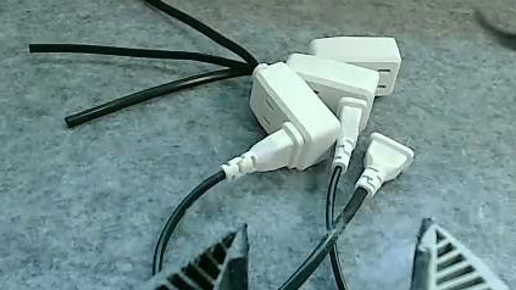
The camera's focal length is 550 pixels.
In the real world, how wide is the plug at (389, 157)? Somewhere near 1.8 centimeters.
